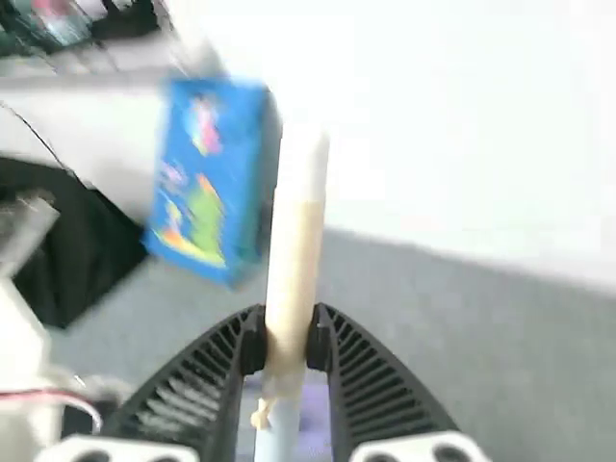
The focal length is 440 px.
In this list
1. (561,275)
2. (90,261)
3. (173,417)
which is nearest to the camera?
(173,417)

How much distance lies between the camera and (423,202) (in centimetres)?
52.5

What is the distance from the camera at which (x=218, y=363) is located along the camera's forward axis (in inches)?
3.95

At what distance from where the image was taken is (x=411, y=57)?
0.414 m

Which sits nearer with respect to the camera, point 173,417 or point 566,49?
point 173,417

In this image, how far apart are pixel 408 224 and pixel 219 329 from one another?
1.551 ft

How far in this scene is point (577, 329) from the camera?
406 millimetres

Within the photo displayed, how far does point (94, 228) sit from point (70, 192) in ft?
0.238

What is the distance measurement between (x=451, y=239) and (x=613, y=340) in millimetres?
185

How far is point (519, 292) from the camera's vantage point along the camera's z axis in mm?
454

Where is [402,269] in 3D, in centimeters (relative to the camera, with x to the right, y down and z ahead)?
(12.1, 5.1, 52.5)

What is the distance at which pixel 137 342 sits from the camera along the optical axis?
0.536m

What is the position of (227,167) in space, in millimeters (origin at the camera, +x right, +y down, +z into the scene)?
(-96, -75, 563)

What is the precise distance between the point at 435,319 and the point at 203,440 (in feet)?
1.384

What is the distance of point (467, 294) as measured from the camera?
0.473 m

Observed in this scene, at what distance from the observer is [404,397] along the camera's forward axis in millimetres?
88

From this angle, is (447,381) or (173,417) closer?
(173,417)
